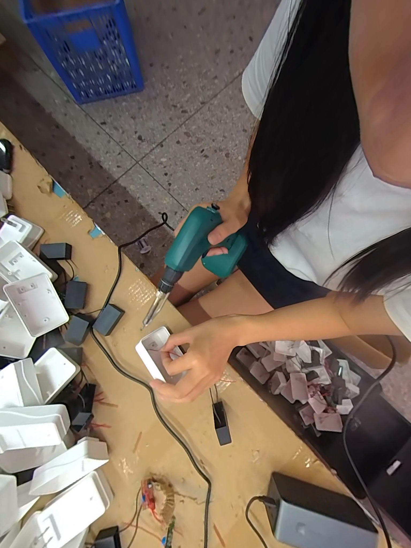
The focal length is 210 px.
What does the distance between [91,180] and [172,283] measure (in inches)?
48.36

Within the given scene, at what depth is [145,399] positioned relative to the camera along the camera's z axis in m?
0.35

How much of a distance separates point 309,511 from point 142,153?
1.45m

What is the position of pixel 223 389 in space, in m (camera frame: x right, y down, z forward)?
(0.030, 0.193, 0.355)

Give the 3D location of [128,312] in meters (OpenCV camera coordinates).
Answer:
(-0.138, 0.069, 0.384)

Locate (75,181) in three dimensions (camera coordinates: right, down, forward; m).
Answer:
(-0.747, -0.530, 1.223)

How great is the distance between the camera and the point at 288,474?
12.98 inches

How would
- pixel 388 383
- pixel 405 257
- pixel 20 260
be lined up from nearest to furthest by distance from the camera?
pixel 405 257 < pixel 20 260 < pixel 388 383

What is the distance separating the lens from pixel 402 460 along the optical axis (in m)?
0.77

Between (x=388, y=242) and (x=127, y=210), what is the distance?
3.886 ft

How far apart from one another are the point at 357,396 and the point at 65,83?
2014mm

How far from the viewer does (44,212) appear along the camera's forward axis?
41.7cm

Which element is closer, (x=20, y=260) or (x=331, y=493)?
(x=331, y=493)

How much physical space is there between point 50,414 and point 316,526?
0.38 metres

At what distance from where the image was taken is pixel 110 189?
117.3 centimetres

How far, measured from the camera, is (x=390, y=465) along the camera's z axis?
75.2 centimetres

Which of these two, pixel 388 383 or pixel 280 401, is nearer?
pixel 280 401

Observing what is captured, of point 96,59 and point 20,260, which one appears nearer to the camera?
point 20,260

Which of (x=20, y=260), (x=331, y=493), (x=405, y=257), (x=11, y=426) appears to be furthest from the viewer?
(x=20, y=260)

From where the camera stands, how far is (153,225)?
1.18 meters

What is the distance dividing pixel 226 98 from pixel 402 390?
5.854 ft

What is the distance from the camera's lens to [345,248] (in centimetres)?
26.0

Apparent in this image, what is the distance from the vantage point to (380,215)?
0.21m
